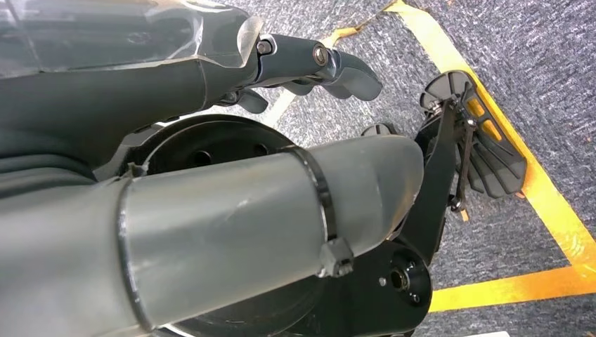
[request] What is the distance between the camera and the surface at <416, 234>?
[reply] 286 mm.
